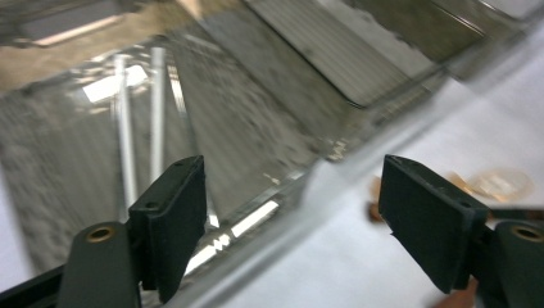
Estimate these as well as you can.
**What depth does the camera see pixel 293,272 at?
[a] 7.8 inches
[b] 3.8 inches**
[a]

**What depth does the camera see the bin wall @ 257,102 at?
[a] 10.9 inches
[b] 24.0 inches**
[a]

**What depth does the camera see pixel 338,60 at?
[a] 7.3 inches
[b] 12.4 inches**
[b]

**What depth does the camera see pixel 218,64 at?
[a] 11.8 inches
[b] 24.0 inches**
[a]

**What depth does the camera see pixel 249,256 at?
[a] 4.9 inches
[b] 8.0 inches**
[b]

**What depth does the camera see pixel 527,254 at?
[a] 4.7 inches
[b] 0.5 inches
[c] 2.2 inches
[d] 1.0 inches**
[c]

